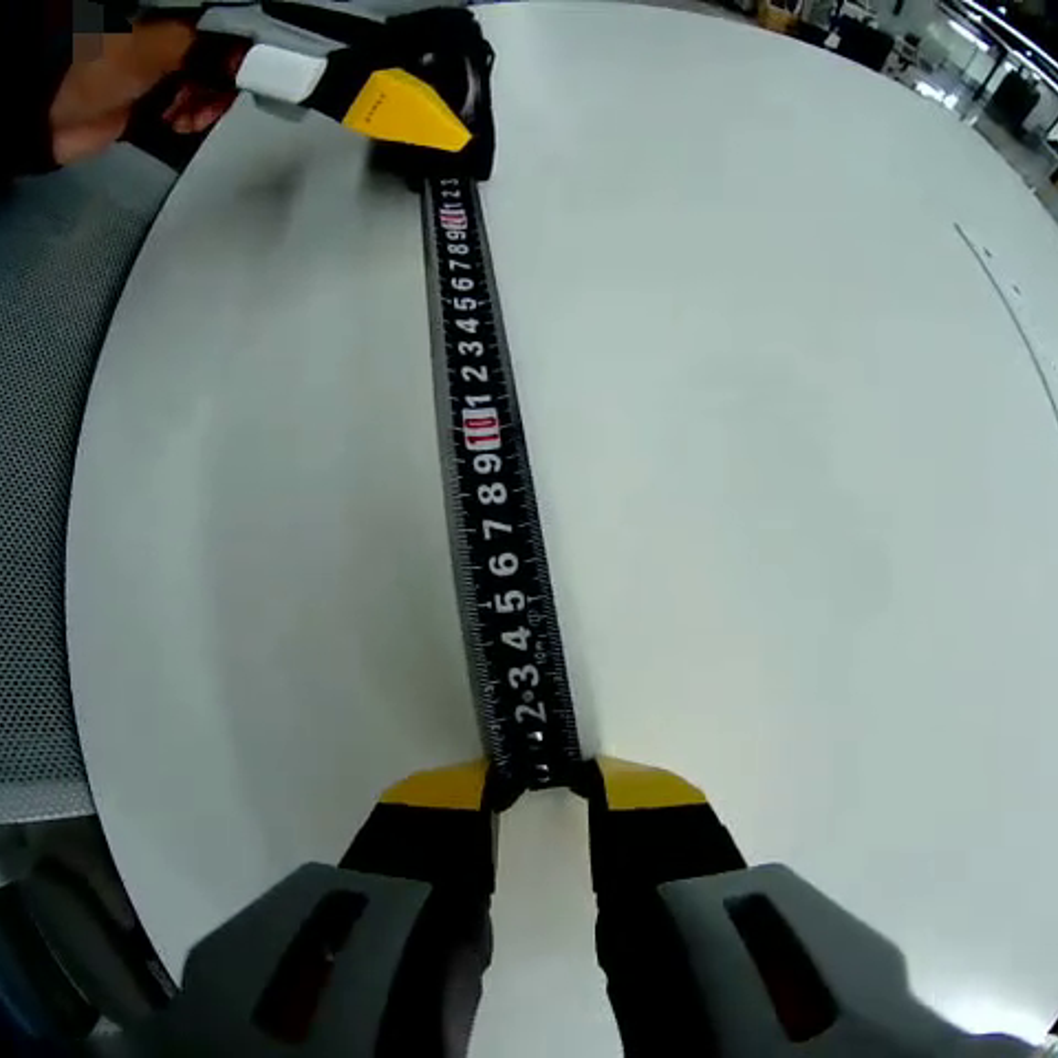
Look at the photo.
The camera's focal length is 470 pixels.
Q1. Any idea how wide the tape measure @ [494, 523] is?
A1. Around 2.2 centimeters, I'd say.

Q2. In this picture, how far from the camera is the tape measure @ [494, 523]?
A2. Its depth is about 11.8 centimeters.

